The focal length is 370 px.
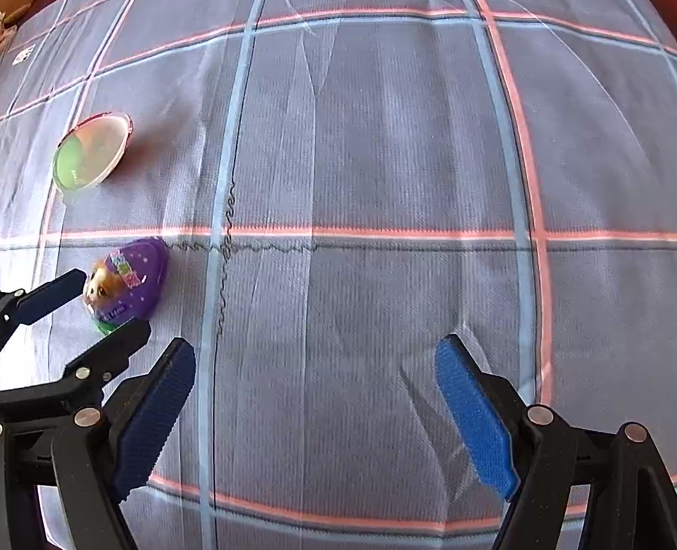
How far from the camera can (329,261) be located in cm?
18.5

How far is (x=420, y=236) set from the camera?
18.0 cm

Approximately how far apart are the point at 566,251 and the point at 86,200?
0.310 m

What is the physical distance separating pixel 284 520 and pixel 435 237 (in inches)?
6.59

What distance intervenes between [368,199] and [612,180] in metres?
0.146

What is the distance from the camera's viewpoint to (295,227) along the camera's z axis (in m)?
0.190

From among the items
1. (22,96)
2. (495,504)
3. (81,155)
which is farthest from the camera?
(22,96)

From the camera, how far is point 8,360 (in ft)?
0.690

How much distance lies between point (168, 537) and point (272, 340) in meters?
0.150

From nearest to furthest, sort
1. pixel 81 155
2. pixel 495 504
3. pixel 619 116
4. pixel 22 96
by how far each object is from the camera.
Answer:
1. pixel 495 504
2. pixel 619 116
3. pixel 81 155
4. pixel 22 96

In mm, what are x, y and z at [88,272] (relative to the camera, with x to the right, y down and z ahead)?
(-168, 1, 209)

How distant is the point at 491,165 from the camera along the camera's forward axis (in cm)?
18.0

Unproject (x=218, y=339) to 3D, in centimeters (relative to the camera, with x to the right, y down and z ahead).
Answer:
(-6.3, 3.5, 18.6)

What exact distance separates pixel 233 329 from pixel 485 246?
5.32 inches

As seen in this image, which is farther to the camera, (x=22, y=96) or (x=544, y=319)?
(x=22, y=96)

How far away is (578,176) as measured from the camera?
170mm

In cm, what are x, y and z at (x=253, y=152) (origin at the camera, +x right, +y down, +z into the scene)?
(-4.9, -7.1, 20.3)

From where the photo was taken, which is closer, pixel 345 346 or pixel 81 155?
pixel 345 346

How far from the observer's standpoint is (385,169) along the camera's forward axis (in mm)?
189

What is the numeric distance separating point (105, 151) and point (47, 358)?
6.24 inches

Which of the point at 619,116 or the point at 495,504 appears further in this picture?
the point at 619,116

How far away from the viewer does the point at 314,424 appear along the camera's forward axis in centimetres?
17.1

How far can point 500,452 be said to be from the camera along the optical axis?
0.227 ft
